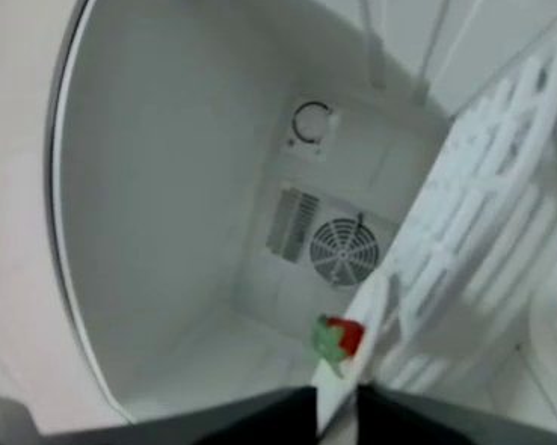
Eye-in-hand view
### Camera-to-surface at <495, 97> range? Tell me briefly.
8.4 cm.

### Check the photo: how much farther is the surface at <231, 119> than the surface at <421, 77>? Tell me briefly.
Just about 6.3 cm.

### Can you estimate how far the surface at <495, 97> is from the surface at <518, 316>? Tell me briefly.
Roughly 26.3 cm in a straight line.

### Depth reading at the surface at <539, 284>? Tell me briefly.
The surface at <539, 284> sits about 14.8 cm away.

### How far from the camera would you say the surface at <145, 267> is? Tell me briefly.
The depth is 18.0 cm.

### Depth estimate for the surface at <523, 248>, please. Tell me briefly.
I'd estimate 16.6 cm.

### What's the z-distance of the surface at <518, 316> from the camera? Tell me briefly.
It's about 16.2 cm away.

